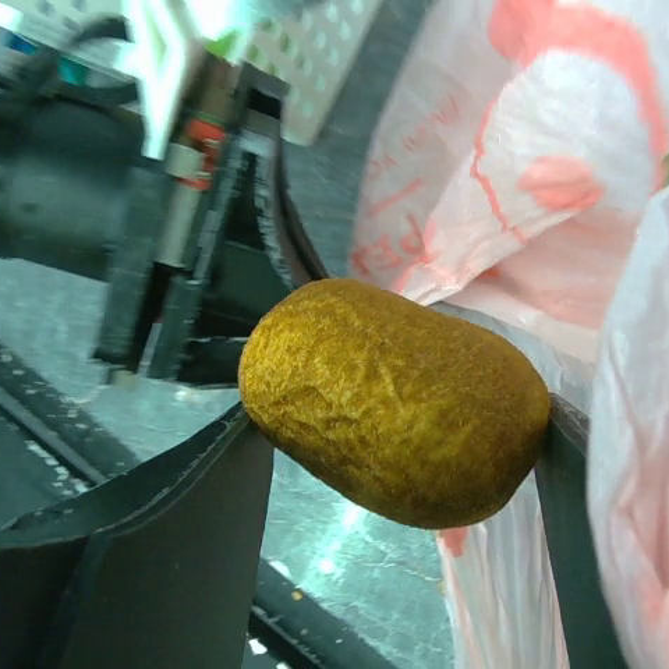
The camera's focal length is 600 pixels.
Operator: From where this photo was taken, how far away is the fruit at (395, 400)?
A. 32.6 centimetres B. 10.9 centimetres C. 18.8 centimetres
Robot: B
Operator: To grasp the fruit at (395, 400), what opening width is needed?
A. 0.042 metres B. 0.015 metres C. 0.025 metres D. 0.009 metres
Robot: A
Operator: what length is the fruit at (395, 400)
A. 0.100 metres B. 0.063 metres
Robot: B
